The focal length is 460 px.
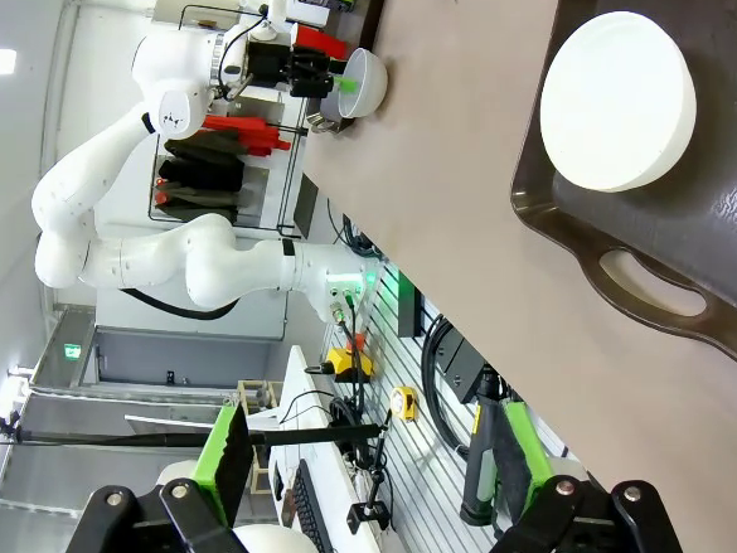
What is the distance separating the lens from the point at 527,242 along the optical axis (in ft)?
1.208

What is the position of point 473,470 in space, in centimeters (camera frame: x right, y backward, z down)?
(13.8, -55.5, 25.5)

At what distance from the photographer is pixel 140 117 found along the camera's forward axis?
703 millimetres

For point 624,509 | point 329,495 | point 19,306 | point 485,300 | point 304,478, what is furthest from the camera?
point 19,306

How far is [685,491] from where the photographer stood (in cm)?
20.4

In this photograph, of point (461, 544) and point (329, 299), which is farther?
point (329, 299)

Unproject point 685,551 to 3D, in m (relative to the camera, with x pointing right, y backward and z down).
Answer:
(0.193, -0.191, 0.165)

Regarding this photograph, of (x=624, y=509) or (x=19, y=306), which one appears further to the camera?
(x=19, y=306)

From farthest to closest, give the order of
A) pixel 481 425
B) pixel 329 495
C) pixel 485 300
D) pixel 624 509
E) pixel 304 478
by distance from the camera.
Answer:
pixel 304 478, pixel 329 495, pixel 481 425, pixel 485 300, pixel 624 509

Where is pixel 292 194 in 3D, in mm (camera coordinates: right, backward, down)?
(-769, -4562, -835)

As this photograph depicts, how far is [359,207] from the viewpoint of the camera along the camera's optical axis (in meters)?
0.730

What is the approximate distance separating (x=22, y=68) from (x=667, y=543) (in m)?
4.392

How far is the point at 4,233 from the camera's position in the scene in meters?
3.066

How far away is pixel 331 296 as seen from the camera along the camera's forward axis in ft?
3.321

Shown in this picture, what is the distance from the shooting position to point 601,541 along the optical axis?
0.084 m

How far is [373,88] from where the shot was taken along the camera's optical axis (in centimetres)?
64.5

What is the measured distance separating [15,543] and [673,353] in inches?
146.39

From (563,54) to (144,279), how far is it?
0.856 metres

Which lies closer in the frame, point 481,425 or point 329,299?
point 481,425

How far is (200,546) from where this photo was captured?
7.2 cm

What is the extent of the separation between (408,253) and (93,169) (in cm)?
55.4

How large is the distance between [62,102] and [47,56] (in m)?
0.522

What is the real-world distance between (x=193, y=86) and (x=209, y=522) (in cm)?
67.1
